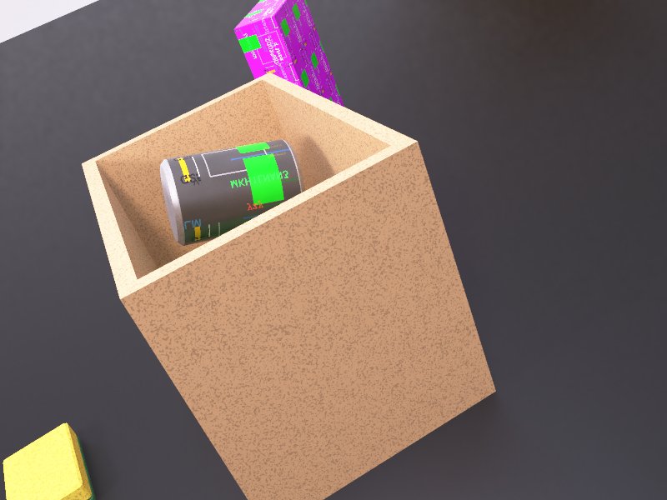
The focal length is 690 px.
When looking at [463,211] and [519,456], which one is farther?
[463,211]

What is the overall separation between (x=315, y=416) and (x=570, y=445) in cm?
17.5

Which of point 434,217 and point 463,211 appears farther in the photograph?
point 463,211

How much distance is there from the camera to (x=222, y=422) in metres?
0.445

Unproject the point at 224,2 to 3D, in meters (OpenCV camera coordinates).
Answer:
(-0.411, -0.934, 2.598)

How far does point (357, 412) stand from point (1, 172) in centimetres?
144.1

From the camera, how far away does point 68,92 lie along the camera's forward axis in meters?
2.193

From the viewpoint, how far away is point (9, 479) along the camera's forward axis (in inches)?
24.02

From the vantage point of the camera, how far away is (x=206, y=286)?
40.5cm

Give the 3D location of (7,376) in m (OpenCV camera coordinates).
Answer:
(-0.386, 0.150, 0.816)

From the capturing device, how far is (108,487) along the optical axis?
595 mm

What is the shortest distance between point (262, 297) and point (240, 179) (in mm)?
165

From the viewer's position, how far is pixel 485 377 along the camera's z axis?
1.715 feet

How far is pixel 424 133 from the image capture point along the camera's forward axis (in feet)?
3.207

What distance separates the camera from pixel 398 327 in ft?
1.550

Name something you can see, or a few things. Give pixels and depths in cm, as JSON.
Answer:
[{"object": "can", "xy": [228, 187], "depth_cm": 55.6}]

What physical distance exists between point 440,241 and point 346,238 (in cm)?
7.0

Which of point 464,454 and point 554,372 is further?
point 554,372
